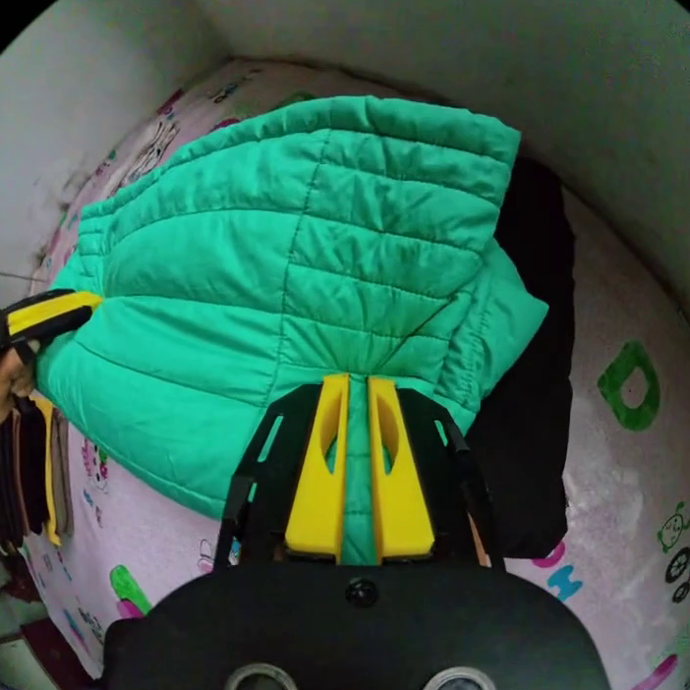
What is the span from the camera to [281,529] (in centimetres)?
5.7

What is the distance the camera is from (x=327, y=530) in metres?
0.06

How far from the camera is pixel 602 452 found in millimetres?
145

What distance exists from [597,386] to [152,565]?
453 millimetres

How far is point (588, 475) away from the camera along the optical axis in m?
0.14

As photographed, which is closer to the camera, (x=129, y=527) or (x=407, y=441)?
(x=407, y=441)

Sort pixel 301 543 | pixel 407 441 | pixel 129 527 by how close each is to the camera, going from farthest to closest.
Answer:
pixel 129 527 > pixel 407 441 > pixel 301 543

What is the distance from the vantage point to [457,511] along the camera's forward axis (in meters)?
0.06

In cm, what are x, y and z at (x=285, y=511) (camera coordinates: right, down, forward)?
(-1.6, 4.2, 6.1)

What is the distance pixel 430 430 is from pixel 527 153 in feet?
1.00

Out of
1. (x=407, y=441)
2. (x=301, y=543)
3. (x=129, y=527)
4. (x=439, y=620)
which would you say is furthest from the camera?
(x=129, y=527)

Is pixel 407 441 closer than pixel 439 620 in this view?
No

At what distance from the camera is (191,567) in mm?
182

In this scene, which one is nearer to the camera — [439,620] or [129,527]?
[439,620]

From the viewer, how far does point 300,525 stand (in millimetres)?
58

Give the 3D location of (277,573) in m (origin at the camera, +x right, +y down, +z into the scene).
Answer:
(-0.014, 0.045, 0.042)

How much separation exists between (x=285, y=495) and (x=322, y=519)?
0.49 inches

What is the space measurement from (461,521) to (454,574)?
18mm

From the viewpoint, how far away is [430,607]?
0.03m

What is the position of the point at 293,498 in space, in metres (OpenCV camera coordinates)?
(-0.014, 0.040, 0.065)

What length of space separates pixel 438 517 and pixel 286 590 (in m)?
0.04

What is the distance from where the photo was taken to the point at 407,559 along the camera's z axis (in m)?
0.05

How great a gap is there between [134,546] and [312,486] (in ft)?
1.03
